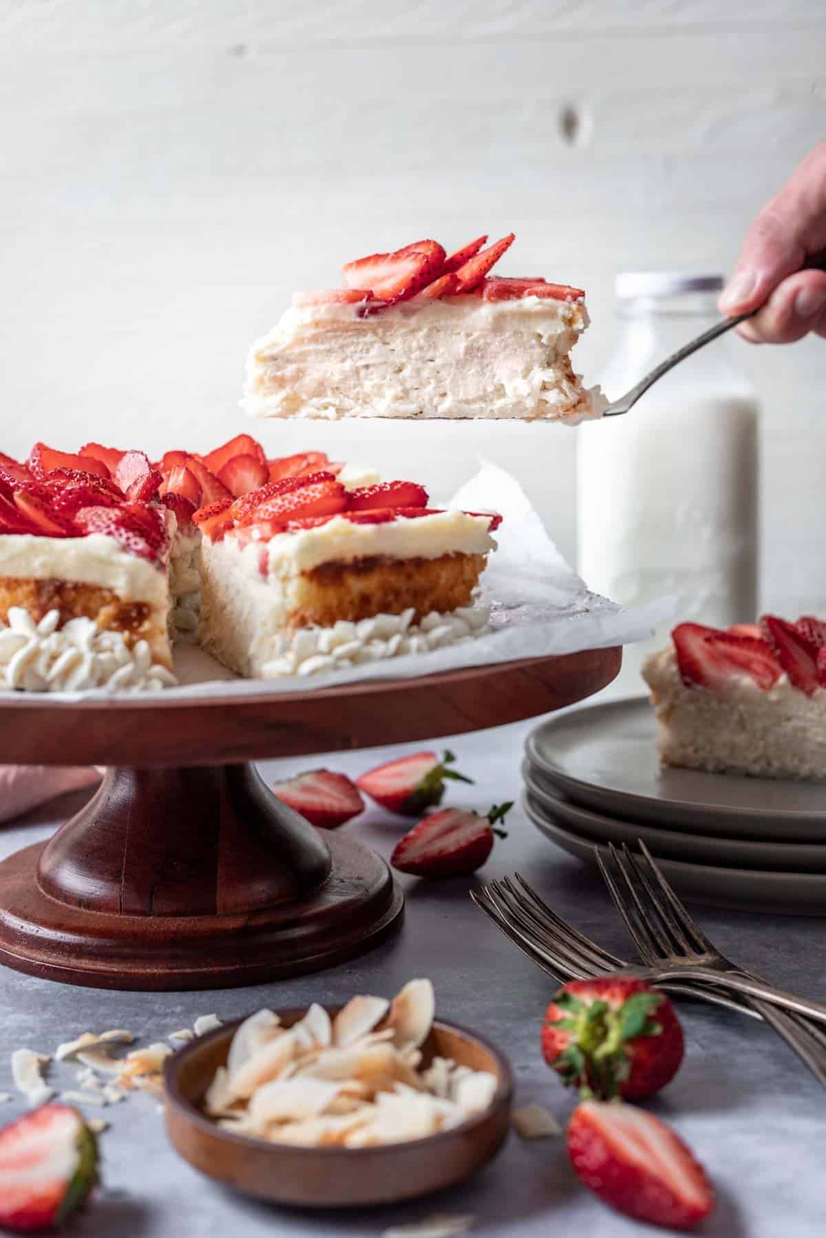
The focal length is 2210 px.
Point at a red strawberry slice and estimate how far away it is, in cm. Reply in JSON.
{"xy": [638, 1165], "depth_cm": 60.7}
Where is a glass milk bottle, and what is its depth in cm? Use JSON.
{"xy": [670, 470], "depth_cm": 116.0}
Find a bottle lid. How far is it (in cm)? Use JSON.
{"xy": [664, 284], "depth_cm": 111.8}
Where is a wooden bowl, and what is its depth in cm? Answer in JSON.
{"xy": [334, 1163], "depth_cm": 59.3}
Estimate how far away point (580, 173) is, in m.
1.257
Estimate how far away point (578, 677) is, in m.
0.740
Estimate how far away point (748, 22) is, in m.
1.223
